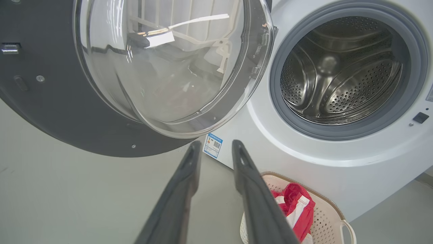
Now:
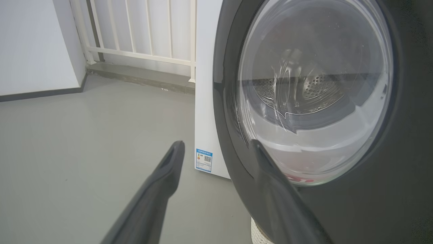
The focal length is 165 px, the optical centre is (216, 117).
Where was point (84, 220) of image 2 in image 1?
[95, 168]
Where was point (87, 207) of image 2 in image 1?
[100, 158]
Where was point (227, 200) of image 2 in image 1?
[226, 188]
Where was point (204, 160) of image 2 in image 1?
[213, 145]
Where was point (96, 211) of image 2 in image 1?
[108, 164]
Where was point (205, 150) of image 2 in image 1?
[217, 136]
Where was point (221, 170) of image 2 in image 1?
[225, 158]
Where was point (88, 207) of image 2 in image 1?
[101, 158]
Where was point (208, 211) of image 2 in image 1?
[206, 192]
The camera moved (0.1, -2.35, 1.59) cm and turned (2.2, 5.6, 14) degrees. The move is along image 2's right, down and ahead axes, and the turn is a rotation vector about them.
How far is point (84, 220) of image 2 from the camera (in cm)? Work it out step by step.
Match in image 1: (95, 168)
Lens distortion: too large to triangulate
Depth ≈ 49.5 cm
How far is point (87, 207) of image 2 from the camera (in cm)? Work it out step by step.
Match in image 1: (100, 158)
Lens distortion: too large to triangulate
Depth ≈ 53.2 cm
